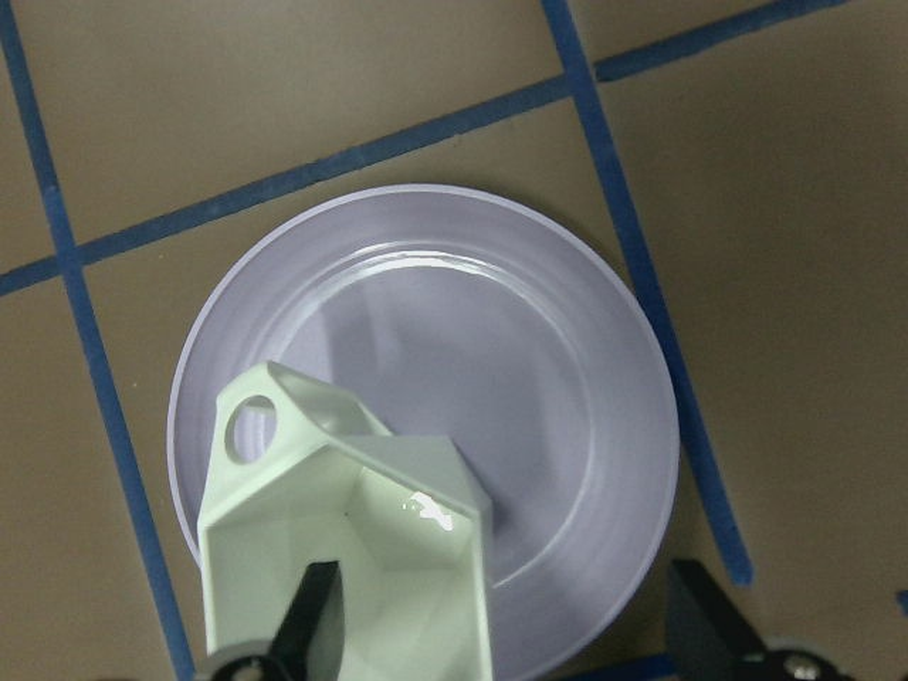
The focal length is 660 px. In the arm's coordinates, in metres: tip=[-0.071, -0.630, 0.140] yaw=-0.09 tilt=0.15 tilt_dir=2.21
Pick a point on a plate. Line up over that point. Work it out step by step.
Plate: at (474, 322)
Where the gripper would land: (516, 473)
Error right in the image ≈ -0.018 m
Error up in the image ≈ 0.068 m
Image right, in the arm's axes = (cos(yaw), sin(yaw)) = (cos(-0.09), sin(-0.09)) = (0.996, -0.090)
Image up, in the arm's axes = (-sin(yaw), cos(yaw)) = (0.090, 0.996)
Move = error right · image right + error up · image up = -0.018 · (0.996, -0.090) + 0.068 · (0.090, 0.996) = (-0.012, 0.069) m
New position = tip + move = (-0.071, -0.630) + (-0.012, 0.069) = (-0.083, -0.561) m
Distance to move = √((-0.012)² + 0.069²) = 0.070 m
Lined up to begin with (within 0.02 m)? 0.070 ≥ 0.02, so no
